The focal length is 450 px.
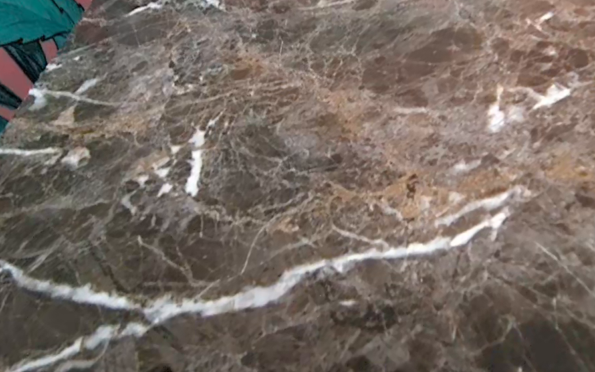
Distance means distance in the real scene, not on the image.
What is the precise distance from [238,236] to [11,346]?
0.312 feet

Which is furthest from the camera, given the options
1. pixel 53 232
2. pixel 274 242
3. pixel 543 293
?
pixel 53 232

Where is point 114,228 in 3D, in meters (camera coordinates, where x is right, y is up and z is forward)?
(-0.080, -0.016, 0.233)

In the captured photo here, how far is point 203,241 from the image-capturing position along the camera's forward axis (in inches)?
8.37

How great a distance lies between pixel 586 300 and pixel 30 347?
21.4 centimetres

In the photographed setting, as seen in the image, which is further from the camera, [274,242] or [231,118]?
[231,118]

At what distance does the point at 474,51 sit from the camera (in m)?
0.221

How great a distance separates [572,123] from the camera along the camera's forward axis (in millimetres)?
180

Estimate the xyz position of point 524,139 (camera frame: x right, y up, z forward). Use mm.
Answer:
(101, 19, 184)

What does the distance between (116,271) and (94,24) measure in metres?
0.199

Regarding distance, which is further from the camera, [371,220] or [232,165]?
[232,165]

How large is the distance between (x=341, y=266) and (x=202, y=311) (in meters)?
0.056

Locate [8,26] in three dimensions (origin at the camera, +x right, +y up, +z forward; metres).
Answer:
(-0.209, 0.115, 0.380)

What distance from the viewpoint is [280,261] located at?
0.194 metres

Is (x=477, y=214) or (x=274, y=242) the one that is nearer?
(x=477, y=214)

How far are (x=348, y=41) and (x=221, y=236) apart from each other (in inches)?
4.89

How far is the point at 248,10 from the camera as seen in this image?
0.302 m

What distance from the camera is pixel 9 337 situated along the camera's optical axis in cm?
21.9

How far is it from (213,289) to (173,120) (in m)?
0.103

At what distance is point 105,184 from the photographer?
0.252 meters

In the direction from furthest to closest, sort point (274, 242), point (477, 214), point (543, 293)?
point (274, 242) → point (477, 214) → point (543, 293)

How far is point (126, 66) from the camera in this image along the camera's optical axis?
0.305m

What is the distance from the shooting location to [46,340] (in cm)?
21.2
